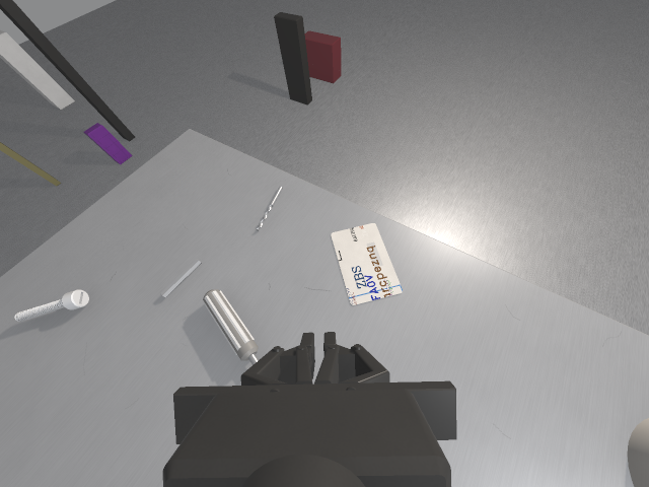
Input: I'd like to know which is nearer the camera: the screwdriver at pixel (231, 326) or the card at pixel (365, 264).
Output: The screwdriver
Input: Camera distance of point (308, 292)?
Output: 0.243 m
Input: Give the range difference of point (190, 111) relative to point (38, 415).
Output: 1.559 m
